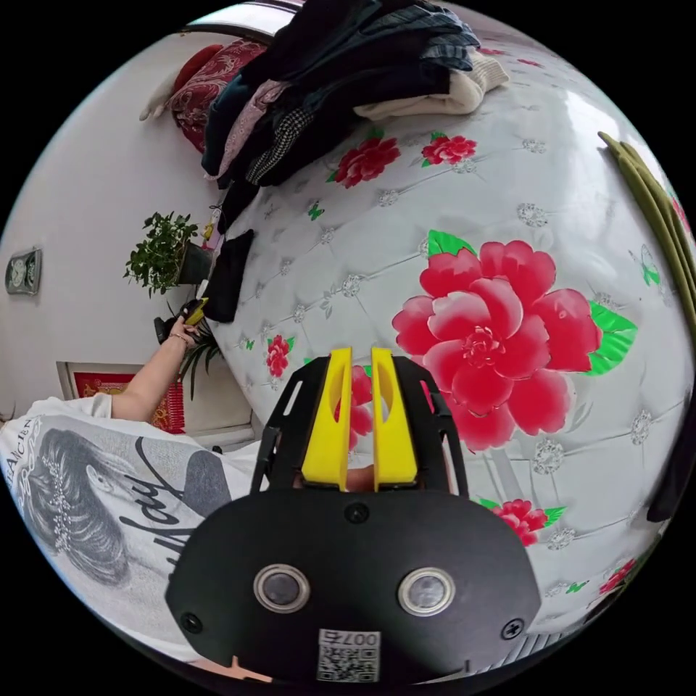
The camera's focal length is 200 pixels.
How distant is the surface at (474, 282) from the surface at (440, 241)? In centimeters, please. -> 4.7
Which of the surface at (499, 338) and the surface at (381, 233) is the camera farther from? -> surface at (381, 233)
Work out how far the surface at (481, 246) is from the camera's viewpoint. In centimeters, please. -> 12.6
